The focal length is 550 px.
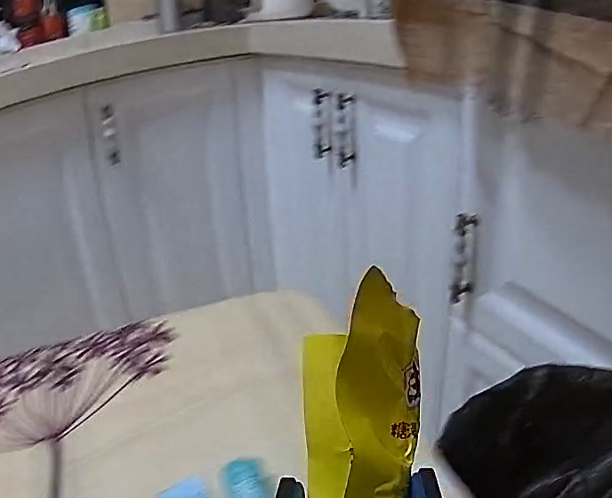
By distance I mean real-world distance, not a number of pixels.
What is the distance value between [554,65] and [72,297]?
3.214 ft

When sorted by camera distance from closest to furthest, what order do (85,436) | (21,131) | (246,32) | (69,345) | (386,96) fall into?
1. (85,436)
2. (69,345)
3. (386,96)
4. (21,131)
5. (246,32)

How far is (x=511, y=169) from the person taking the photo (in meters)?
0.566

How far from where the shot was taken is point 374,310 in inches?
4.31

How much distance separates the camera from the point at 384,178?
0.785 meters

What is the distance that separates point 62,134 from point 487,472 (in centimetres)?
91.3

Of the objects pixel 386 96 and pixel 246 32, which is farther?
pixel 246 32

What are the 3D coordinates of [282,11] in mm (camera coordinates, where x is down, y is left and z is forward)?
(-557, 63, 1189)

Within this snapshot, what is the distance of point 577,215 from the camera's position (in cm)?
49.5

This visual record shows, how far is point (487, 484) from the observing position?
37.6 cm

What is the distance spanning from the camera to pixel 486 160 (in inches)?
23.47

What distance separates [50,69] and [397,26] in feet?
2.174

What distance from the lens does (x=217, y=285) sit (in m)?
1.234

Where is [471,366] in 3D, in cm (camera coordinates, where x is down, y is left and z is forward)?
(15.5, -22.3, 70.3)

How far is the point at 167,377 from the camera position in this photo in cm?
30.2

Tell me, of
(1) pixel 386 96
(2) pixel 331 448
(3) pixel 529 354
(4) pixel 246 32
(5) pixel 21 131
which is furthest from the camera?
(4) pixel 246 32

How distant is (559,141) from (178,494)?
468 mm

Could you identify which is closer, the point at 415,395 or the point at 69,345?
the point at 415,395

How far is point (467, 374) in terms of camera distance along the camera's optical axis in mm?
717

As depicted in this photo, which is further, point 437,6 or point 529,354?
point 529,354

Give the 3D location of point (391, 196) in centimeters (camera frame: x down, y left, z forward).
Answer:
(-7.7, -12.2, 78.2)

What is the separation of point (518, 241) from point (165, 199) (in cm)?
73.9

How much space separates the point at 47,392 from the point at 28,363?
0.134 feet
